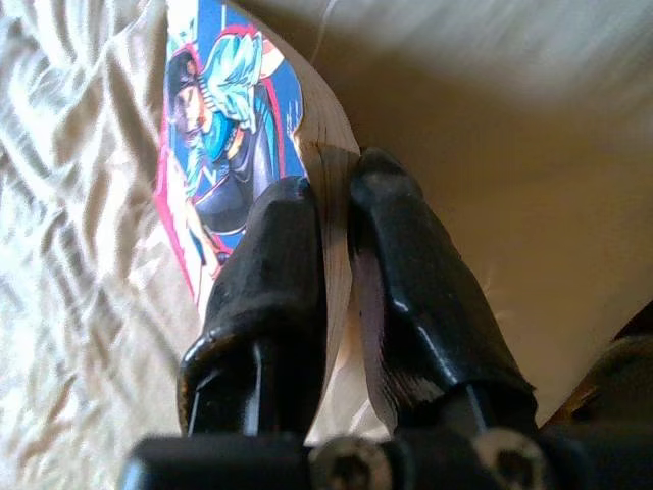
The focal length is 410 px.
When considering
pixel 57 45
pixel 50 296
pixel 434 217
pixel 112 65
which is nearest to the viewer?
pixel 434 217

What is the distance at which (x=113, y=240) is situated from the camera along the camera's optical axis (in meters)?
0.31

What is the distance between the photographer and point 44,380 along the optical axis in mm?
413

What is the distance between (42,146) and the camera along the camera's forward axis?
1.191 feet

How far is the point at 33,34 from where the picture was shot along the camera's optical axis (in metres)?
0.36

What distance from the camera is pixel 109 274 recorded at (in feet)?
1.05

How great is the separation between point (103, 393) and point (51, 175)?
195 mm

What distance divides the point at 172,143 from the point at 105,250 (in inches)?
5.05

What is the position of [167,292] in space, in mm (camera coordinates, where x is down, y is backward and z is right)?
(35, -280, -106)

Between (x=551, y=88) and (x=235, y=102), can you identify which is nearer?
(x=551, y=88)

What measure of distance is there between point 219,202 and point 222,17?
7.6 centimetres

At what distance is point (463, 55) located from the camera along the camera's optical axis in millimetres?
147

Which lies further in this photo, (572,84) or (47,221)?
(47,221)

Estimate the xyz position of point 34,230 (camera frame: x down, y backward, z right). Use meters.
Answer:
(-0.010, -0.390, -0.276)

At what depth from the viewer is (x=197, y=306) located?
24.9cm

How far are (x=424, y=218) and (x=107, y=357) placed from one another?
0.35 m

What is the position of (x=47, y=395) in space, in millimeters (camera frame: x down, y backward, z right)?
(157, -412, -279)

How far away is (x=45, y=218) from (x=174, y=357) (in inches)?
7.97

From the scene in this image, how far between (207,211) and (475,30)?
137 mm

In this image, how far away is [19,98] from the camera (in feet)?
1.25

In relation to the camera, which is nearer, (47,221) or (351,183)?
(351,183)

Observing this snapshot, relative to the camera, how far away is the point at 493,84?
0.467 feet

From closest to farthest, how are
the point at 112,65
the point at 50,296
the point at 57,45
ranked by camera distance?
the point at 112,65
the point at 57,45
the point at 50,296
